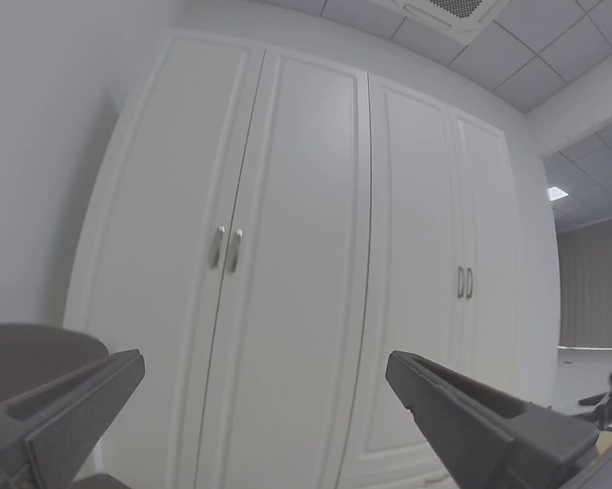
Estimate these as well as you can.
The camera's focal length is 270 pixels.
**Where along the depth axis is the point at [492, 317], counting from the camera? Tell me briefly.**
Approximately 908mm.

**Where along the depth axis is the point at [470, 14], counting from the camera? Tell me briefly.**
Approximately 1407mm.

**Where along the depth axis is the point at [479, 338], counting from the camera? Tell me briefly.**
Approximately 873mm.

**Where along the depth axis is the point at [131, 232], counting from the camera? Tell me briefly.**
Approximately 591mm.

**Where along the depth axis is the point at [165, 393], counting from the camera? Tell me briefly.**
Approximately 559mm.

